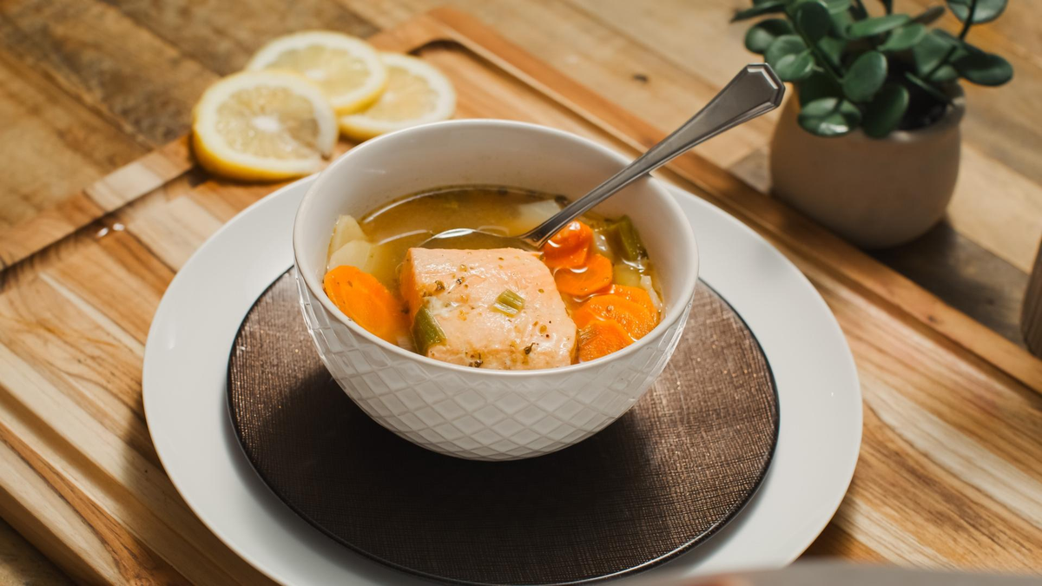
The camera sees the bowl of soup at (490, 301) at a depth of 18.4 inches.
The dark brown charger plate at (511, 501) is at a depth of 18.3 inches.
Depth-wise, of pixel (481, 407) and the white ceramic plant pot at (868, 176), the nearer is pixel (481, 407).
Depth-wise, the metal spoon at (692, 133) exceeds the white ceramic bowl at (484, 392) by 3.3 inches.
